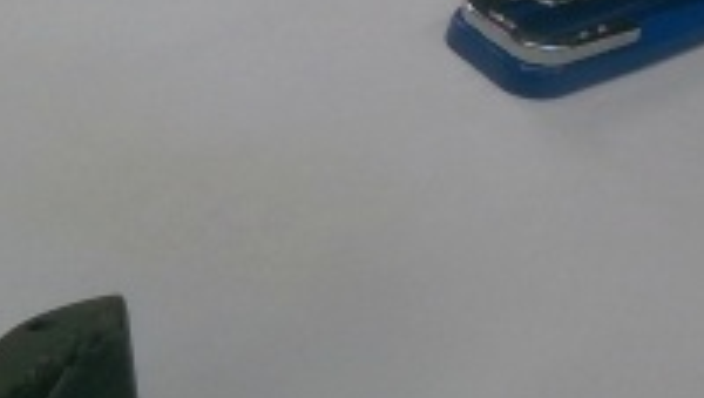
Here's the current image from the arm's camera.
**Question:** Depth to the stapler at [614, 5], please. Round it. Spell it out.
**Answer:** Twenty-eight centimetres.

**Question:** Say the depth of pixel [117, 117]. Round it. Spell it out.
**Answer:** Twenty-five centimetres.

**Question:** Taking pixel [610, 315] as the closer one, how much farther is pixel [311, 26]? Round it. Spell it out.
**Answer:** Eleven centimetres.

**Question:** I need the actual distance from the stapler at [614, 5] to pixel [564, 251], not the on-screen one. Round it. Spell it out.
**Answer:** Twelve centimetres.

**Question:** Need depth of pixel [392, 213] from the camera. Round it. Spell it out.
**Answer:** Twenty-two centimetres.

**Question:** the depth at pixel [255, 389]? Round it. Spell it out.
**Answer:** Seventeen centimetres.

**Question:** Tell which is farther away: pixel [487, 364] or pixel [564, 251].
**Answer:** Pixel [564, 251].

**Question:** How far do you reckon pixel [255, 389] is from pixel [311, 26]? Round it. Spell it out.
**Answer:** Seventeen centimetres.

